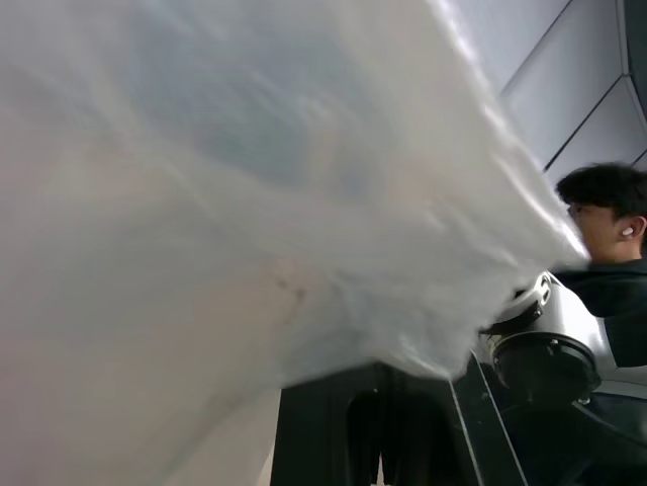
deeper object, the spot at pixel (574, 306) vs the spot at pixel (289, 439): the spot at pixel (574, 306)
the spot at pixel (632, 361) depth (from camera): 30.4 cm
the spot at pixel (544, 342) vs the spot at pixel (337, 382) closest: the spot at pixel (337, 382)
